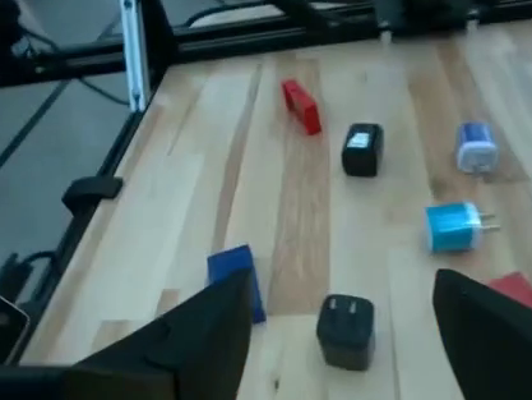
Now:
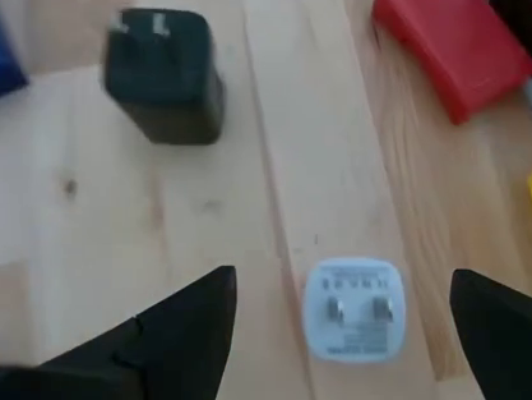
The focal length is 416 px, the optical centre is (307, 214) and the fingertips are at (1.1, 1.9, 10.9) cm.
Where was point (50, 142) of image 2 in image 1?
[270, 355]
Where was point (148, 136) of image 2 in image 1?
[326, 360]
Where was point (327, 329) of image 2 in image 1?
out of view
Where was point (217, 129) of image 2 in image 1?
[368, 363]
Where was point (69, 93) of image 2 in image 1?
[285, 328]
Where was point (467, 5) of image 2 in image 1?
out of view
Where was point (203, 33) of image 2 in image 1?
[371, 313]
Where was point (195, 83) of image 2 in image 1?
[364, 338]
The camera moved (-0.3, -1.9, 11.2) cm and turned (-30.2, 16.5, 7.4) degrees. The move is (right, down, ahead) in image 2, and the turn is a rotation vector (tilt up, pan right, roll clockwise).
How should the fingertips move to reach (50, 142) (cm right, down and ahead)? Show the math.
Same point in image 1: (270, 355)
Lens distortion: small
With the camera's turn undone = (270, 355) rotated by (30.2, -16.5, -7.4) degrees = (149, 142)
Parallax in x = 149 - 50 = 99 px
Pixels from centre = 149 - 307 = -158 px
Depth = (focal length * move right - pixels from centre * move ahead) / parallax = (416 * (-0.3) - (-158) * 11.2) / 99 = (-124.8 - (-1769.6)) / 99 = 1644.8 / 99 = 16.6 cm
Right of the camera = (x - centre x) * depth / focal length = (50 - 307) * 16.6 / 416 = -10.3 cm
Down from the camera = (y - centre y) * depth / focal length = (142 - 214) * 16.6 / 416 = -2.9 cm
From the fingertips = (right, down, depth) - fingertips = (-10.3, -2.9, 16.6) - (1.1, 1.9, 10.9) = (-11.4, -4.8, 5.7) cm
Would the fingertips close on that exact spot? no
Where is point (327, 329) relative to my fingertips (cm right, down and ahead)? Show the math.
Same point in image 1: out of view, so can't triangulate
Depth by eye ~ 11.8 cm
Right of the camera = (x - centre x) * depth / focal length = (327 - 307) * 11.8 / 416 = 0.6 cm
Down from the camera = (y - centre y) * depth / focal length = (329 - 214) * 11.8 / 416 = 3.3 cm
From the fingertips = (right, down, depth) - fingertips = (0.6, 3.3, 11.8) - (1.1, 1.9, 10.9) = (-0.5, 1.4, 0.9) cm
Would the fingertips close on that exact spot? maybe
